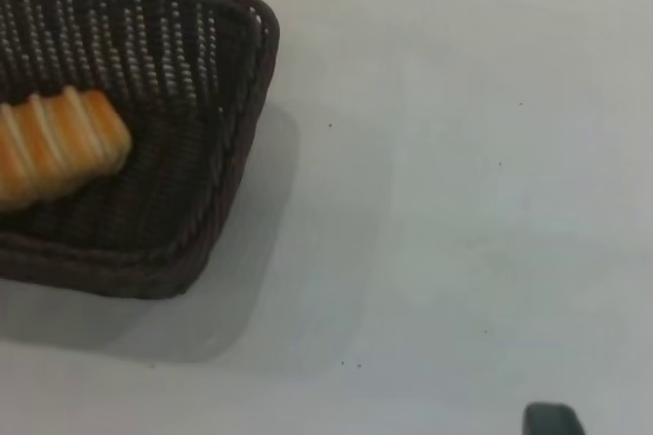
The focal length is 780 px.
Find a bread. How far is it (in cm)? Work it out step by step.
Position in the image: (58, 141)
Edges: (42, 96), (71, 192)
Size in pixels = sqrt((71 - 42)^2 + (192 - 96)^2) = 100 px
Physical size: about 5.9 cm
Depth = focal length * physical size / size in pixels = 780 * 5.9 / 100 = 46.0 cm
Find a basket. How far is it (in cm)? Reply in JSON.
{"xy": [194, 207], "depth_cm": 38.8}
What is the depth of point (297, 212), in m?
0.506
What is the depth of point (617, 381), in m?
0.460
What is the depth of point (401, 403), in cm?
44.5
